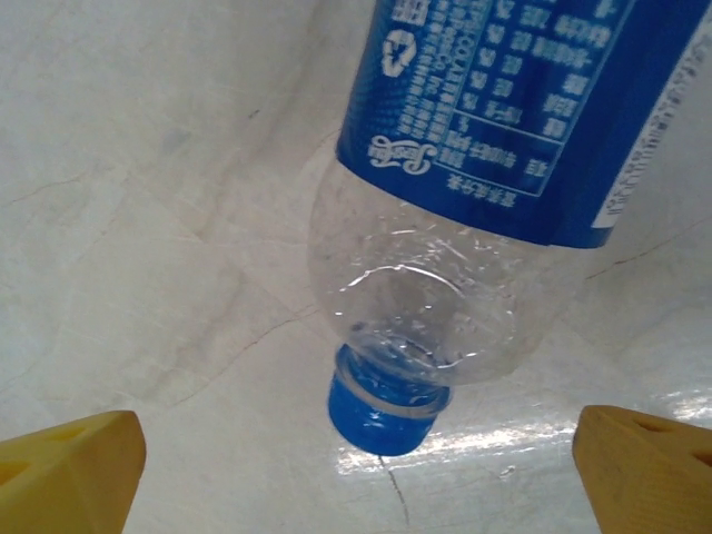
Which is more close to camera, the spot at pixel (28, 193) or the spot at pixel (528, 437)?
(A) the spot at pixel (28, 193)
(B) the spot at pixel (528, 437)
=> B
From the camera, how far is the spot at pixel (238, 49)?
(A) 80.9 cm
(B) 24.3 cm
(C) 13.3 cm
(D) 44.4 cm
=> C
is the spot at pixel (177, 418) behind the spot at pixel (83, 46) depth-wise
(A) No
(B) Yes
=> B
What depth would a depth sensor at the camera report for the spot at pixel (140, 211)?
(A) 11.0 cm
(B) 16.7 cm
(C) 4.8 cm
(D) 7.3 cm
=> B
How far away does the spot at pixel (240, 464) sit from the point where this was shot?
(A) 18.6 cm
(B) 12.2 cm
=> A
